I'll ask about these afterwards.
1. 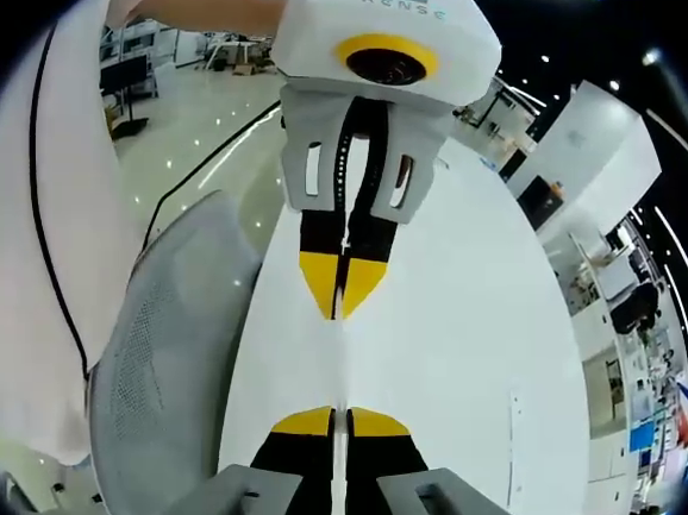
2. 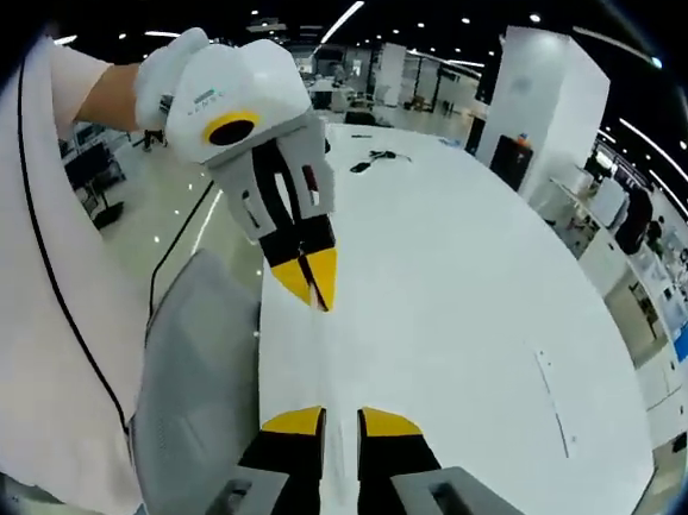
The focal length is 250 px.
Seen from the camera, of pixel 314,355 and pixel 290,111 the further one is pixel 314,355.
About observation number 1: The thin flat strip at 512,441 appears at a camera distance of 13.7 inches.
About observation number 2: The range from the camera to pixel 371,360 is 15.5 inches.
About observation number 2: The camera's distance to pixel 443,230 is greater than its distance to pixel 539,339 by 10.1 inches.
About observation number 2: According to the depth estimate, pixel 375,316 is 18.2 inches from the camera.
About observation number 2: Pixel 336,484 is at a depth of 9.4 inches.
